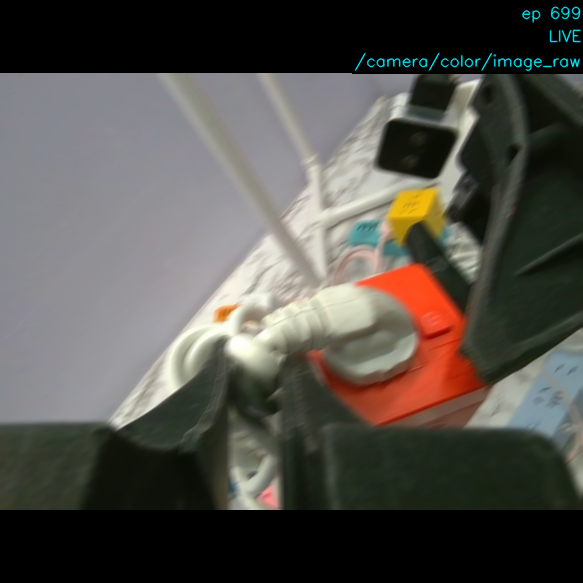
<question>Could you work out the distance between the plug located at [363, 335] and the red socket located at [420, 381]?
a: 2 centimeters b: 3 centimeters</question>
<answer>b</answer>
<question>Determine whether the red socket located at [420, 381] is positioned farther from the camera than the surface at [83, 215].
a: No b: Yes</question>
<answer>a</answer>
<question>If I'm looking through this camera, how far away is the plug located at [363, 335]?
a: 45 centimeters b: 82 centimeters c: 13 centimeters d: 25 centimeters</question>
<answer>c</answer>
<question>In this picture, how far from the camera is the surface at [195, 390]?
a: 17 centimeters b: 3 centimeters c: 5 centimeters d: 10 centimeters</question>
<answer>d</answer>
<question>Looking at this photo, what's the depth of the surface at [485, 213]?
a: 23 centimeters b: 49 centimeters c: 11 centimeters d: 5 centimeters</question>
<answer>a</answer>
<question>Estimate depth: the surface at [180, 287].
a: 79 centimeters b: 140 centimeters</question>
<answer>a</answer>
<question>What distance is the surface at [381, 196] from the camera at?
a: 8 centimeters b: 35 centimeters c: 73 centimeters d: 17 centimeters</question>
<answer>c</answer>
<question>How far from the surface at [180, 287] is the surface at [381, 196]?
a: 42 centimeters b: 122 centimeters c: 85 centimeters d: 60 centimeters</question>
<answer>a</answer>
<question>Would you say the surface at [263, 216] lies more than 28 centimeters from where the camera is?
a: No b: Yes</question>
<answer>b</answer>
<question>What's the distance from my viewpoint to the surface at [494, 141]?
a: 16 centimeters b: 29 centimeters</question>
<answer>a</answer>
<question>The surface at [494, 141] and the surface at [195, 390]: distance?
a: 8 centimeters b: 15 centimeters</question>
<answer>b</answer>
